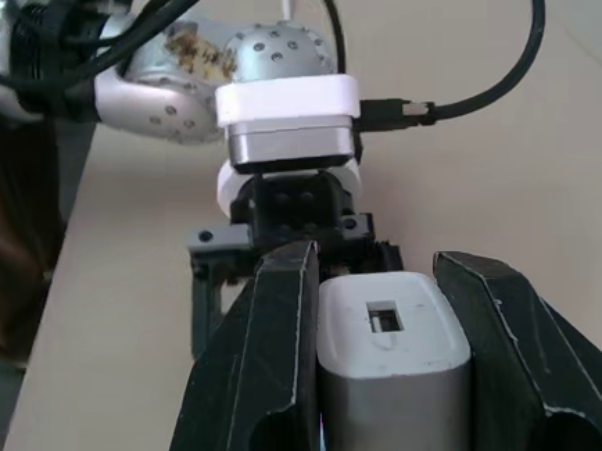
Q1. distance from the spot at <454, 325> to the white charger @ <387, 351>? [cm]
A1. About 1.2 centimetres

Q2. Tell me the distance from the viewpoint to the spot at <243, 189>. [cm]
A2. About 24.8 centimetres

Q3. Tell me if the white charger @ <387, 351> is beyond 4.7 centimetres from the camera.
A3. Yes

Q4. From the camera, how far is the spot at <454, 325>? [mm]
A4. About 82 millimetres

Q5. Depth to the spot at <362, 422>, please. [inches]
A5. About 2.9 inches

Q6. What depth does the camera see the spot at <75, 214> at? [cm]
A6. About 34.9 centimetres

